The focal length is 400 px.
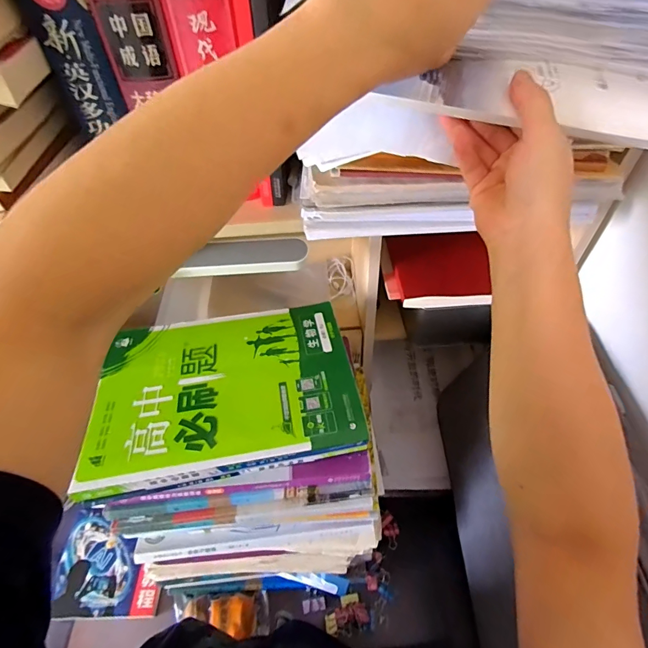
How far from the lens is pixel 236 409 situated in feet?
1.40

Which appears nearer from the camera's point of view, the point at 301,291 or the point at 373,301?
the point at 373,301

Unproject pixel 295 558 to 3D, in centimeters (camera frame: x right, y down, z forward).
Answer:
(-3.8, 31.1, 52.9)

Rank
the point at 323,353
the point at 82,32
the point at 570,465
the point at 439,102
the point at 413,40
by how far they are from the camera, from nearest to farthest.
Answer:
the point at 413,40, the point at 570,465, the point at 439,102, the point at 82,32, the point at 323,353

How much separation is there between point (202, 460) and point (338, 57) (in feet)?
1.15

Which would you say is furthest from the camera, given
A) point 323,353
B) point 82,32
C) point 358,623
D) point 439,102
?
point 358,623

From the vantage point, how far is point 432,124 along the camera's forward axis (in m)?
0.31

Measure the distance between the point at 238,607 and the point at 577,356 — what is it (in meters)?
0.57

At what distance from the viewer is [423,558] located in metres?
0.62

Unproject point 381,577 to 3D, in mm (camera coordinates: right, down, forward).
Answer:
(88, 388, 609)

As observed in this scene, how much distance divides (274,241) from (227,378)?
17.2 centimetres

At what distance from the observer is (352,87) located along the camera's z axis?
0.21 meters

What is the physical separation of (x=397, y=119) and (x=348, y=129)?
39 millimetres

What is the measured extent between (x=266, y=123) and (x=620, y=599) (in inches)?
12.67

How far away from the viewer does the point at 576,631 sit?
0.20 m

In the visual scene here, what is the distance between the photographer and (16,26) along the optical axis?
1.076 ft

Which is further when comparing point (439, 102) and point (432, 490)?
point (432, 490)

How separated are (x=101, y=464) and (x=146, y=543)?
174 millimetres

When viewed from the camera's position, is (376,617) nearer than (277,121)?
No

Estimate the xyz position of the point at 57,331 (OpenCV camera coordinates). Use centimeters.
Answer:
(-10.5, 0.3, 15.8)

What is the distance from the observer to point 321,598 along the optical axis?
0.59 meters

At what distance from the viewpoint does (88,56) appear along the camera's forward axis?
13.91 inches

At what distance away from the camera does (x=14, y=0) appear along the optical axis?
0.33 meters
